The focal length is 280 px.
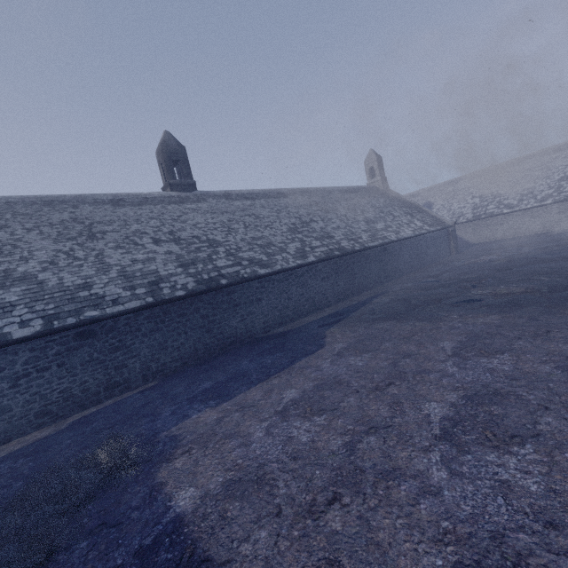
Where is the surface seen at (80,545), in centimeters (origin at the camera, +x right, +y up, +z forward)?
(-300, -385, 418)

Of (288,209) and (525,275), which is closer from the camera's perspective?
(525,275)

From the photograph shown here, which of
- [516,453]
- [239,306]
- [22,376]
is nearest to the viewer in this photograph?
[516,453]

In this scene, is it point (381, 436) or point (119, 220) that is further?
point (119, 220)

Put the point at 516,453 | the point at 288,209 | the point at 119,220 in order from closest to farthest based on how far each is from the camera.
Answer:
the point at 516,453, the point at 119,220, the point at 288,209

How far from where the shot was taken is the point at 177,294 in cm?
1141

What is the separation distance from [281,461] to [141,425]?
4.51m

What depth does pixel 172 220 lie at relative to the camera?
15805mm

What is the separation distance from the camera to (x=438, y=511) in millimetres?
3486

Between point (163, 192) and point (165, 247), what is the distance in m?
6.06

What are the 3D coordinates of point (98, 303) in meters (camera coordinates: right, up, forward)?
(-6.57, -0.71, 10.08)

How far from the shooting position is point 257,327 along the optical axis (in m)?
13.8

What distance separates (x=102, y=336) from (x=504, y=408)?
11.3 metres

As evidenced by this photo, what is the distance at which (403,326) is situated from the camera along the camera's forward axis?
34.6ft

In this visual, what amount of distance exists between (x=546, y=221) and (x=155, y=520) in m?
40.0

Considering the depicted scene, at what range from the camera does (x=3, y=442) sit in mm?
8180

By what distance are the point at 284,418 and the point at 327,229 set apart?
50.8 ft

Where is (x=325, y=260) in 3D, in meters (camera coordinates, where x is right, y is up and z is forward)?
(2.43, 1.39, 16.75)

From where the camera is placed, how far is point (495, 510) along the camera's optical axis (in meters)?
3.35

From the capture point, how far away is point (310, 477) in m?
4.48

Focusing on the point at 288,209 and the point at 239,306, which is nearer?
the point at 239,306

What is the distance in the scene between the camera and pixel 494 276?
15141 millimetres

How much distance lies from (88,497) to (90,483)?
0.25 meters
